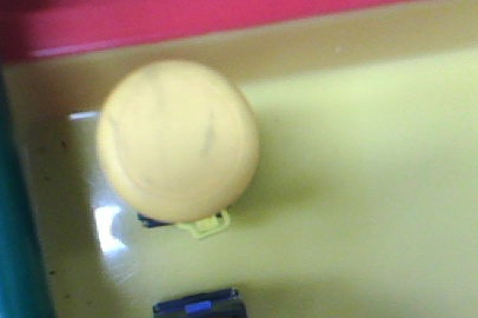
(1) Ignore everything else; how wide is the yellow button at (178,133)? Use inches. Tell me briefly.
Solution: In reality, the yellow button at (178,133) is 1.5 inches wide.
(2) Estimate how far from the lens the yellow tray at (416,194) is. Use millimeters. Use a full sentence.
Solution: Measured from the camera, the yellow tray at (416,194) is 218 millimeters away.
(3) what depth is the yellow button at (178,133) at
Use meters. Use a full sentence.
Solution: The yellow button at (178,133) appears at a camera distance of 0.135 meters.
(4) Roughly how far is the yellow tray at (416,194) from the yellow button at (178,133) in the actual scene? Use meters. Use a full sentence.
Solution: The distance of the yellow tray at (416,194) from the yellow button at (178,133) is about 0.119 meters.
